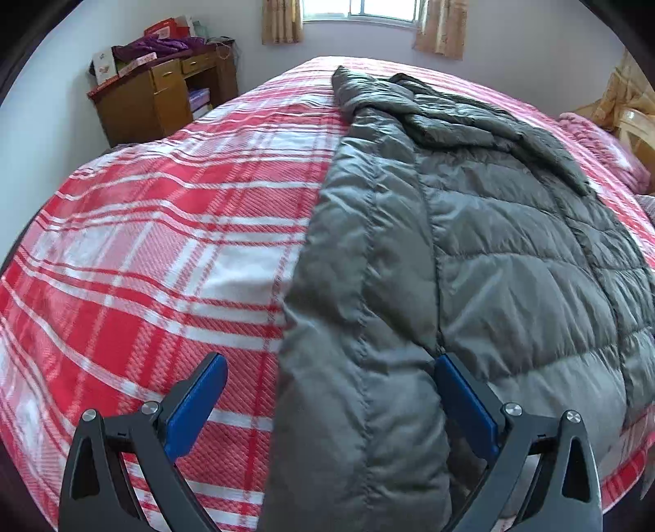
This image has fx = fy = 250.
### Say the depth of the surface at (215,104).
About 1549 mm from the camera.

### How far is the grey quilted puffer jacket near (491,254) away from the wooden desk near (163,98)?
approx 1663 mm

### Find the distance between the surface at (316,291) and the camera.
Roughly 112 mm from the viewpoint.

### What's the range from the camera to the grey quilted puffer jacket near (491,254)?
I'd say 135 mm.

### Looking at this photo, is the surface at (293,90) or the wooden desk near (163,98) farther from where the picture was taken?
The wooden desk near (163,98) is further away.

